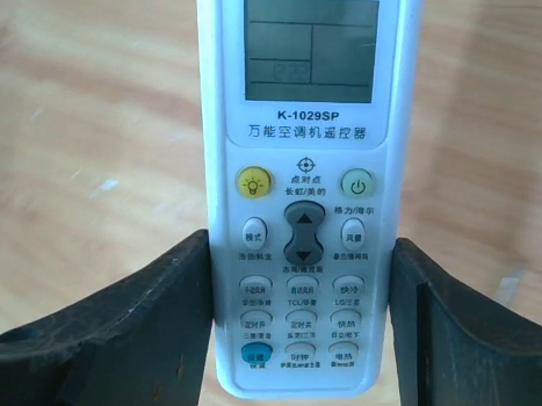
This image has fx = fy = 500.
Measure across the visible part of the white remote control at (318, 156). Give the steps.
True size ≈ 4.7 cm
Opposite edges: (206, 152), (403, 160)
Size in the image = √((403 - 206)² + (160 - 152)²) = 197 px
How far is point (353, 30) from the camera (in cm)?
10.7
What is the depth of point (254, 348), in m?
0.139
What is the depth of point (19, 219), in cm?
32.0
